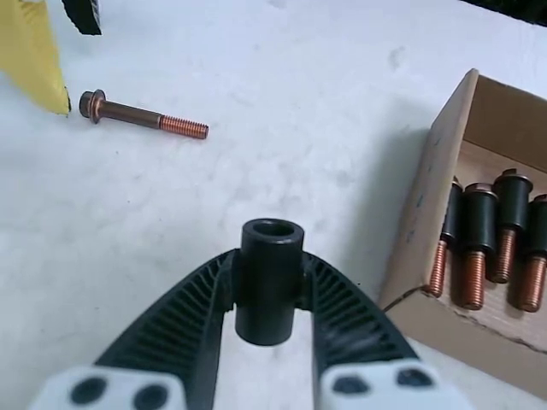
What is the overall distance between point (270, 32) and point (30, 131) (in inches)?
7.36

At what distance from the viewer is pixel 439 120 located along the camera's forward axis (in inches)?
9.80

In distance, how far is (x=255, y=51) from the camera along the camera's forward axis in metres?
0.293

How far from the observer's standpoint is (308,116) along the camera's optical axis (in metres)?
0.262

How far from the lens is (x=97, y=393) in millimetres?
72

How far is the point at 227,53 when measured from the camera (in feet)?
0.946

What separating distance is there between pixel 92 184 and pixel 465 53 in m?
0.301

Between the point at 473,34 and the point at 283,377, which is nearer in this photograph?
the point at 283,377

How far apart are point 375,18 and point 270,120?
6.24 inches

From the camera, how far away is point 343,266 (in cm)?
20.4

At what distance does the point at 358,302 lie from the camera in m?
0.104

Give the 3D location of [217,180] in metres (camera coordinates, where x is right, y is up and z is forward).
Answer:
(-0.038, 0.015, 0.225)

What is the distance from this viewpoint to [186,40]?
0.958 ft

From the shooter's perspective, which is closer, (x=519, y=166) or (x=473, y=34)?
(x=519, y=166)

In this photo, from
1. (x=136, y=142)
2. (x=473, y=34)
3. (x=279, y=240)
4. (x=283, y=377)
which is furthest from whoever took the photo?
(x=473, y=34)

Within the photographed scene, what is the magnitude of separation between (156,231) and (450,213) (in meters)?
0.160

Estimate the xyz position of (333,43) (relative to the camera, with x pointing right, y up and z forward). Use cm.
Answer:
(4.1, 13.0, 30.9)
